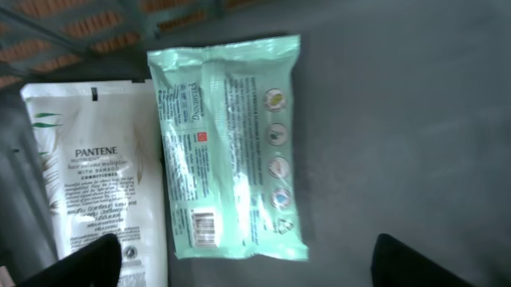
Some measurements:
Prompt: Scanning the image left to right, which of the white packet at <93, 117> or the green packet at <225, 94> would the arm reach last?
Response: The green packet.

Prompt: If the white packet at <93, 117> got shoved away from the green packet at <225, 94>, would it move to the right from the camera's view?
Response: No.

